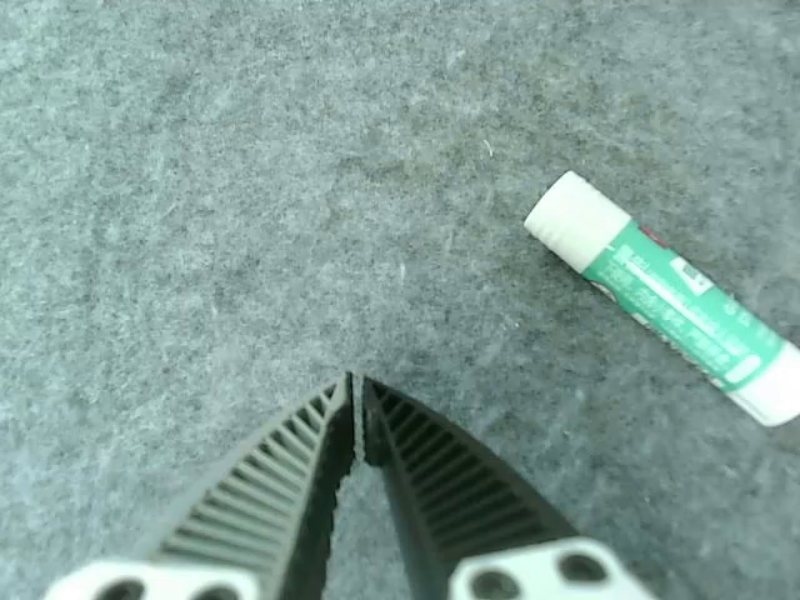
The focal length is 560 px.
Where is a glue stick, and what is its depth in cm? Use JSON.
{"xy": [745, 359], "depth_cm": 13.7}
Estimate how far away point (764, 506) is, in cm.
14.4
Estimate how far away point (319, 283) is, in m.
0.161
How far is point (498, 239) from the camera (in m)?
0.164
